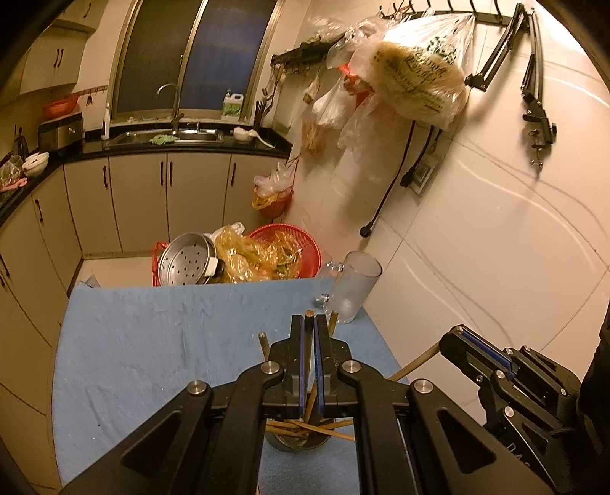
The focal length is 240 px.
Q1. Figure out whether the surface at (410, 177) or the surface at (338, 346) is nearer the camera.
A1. the surface at (338, 346)

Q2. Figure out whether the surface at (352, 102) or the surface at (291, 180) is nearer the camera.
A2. the surface at (352, 102)

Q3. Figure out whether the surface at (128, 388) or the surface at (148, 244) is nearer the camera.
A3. the surface at (128, 388)

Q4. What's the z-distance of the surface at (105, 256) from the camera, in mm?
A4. about 1202 millimeters

